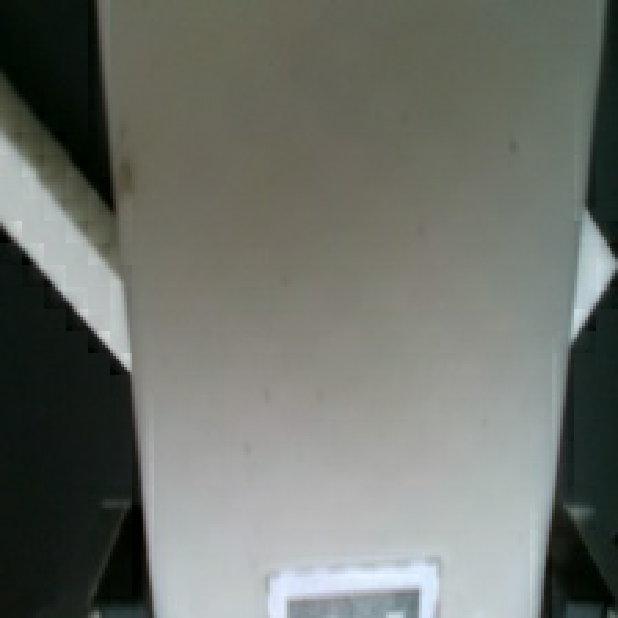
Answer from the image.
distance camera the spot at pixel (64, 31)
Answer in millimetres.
I'd estimate 211 millimetres.
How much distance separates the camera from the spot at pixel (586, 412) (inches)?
The camera is 10 inches from the spot at pixel (586, 412).
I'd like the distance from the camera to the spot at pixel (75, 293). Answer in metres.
0.21 metres, roughly.
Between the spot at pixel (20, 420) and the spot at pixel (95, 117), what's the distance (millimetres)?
112 millimetres or so.
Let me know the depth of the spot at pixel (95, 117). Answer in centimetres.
22 centimetres from the camera.
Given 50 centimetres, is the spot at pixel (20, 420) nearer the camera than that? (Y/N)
Y
